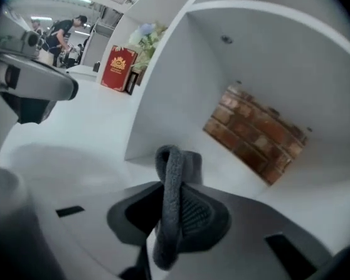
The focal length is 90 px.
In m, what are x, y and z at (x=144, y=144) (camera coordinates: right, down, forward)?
(-0.054, 0.009, 0.160)

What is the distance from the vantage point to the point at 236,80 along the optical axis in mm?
169

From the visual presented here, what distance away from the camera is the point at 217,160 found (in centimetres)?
27.3

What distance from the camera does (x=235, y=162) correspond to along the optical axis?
0.783 feet

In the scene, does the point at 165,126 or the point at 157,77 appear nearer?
the point at 157,77

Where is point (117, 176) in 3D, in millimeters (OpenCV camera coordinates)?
(-87, 57, 127)

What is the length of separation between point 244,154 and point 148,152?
1.034ft

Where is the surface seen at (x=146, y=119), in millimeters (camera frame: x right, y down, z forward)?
(-40, -28, 127)

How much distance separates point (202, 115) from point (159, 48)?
0.617 ft

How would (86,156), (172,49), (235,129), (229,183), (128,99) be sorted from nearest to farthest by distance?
1. (172,49)
2. (86,156)
3. (229,183)
4. (235,129)
5. (128,99)

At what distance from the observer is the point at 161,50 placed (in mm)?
75

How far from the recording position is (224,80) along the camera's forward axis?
191 mm

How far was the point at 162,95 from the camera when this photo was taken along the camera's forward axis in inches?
4.62

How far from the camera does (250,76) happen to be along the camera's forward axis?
11.6cm

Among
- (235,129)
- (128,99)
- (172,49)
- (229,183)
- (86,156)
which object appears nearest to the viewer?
(172,49)

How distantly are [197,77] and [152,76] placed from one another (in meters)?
0.079

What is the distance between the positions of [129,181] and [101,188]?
0.041 meters

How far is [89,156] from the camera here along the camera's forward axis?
4.87 inches

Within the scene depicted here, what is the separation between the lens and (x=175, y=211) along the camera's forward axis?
0.258ft

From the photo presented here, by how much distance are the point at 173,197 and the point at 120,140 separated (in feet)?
0.556

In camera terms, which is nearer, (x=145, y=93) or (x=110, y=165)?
(x=145, y=93)

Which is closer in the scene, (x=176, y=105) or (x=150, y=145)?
(x=176, y=105)

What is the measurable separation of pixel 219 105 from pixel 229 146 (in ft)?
0.513
